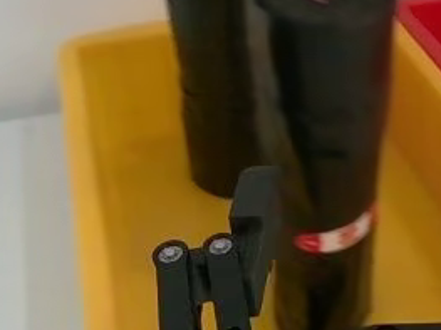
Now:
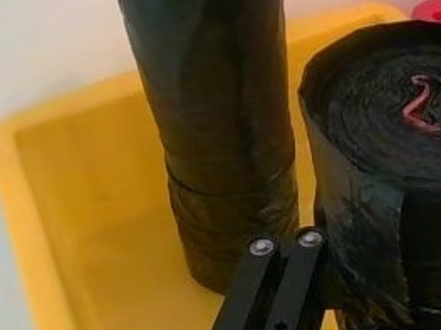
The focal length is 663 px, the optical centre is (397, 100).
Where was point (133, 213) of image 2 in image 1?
[157, 133]
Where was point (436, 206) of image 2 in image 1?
[287, 24]
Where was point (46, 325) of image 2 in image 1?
[76, 157]
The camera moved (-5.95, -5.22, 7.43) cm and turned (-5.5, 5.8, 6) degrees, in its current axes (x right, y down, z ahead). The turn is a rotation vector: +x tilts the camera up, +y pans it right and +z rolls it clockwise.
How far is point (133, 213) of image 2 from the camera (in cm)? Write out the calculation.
Same point in image 1: (157, 133)
Lens distortion: small
With the camera's turn undone = (157, 133) rotated by (5.5, -5.8, -6) degrees = (80, 99)
Shift in y = 99 - 213 = -114 px
Pixels from centre = 99 - 100 = -1 px
Depth = (focal length * move down - pixels from centre * move ahead) / shift = (663 * (-5.22) - (-1) * 7.43) / (-114) = (-3460.86 - (-7.43)) / (-114) = -3453.43 / (-114) = 30.3 cm
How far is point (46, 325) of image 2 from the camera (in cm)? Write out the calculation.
Same point in image 1: (76, 157)
Lens distortion: too large to triangulate
Estimated depth ~ 19.0 cm
